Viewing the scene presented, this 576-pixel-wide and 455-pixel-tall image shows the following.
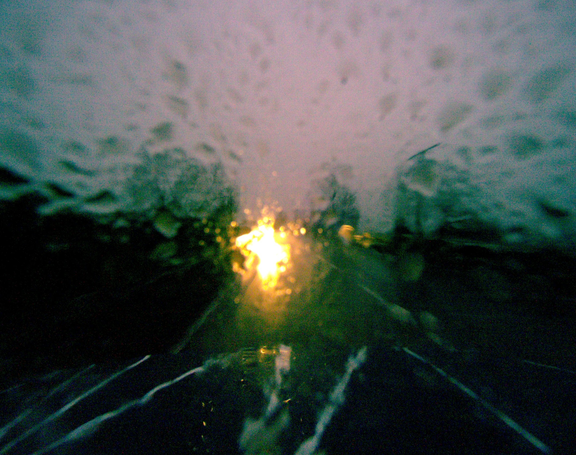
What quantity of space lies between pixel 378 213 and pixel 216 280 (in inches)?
630

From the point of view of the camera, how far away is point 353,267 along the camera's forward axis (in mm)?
8860

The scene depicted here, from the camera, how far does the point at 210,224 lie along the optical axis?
31.2 m

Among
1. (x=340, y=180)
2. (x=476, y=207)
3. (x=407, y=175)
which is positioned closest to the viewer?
(x=407, y=175)

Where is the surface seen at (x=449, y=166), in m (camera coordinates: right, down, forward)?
(23.87, -9.02, 34.81)

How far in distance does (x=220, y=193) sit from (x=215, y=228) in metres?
4.83

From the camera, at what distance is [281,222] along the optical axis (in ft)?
248

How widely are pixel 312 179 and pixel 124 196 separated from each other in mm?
47932

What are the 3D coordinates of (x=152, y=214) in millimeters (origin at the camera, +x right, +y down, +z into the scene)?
(-16949, -1609, 28881)

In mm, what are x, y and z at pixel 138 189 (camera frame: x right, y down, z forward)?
(-19441, -4885, 30189)

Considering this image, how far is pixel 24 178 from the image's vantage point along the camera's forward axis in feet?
144

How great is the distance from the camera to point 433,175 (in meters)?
35.3

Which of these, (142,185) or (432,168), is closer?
(432,168)

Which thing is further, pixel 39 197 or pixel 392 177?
pixel 392 177

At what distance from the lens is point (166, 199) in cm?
2409

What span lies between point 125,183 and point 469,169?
4578 cm

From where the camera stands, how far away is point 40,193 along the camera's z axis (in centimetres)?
949

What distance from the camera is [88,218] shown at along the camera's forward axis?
10583 millimetres

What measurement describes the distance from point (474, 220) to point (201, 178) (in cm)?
3877

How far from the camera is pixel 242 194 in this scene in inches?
1238

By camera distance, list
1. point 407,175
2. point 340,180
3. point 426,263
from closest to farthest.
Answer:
point 426,263 < point 407,175 < point 340,180

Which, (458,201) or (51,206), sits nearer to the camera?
(51,206)

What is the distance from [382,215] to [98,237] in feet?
61.9
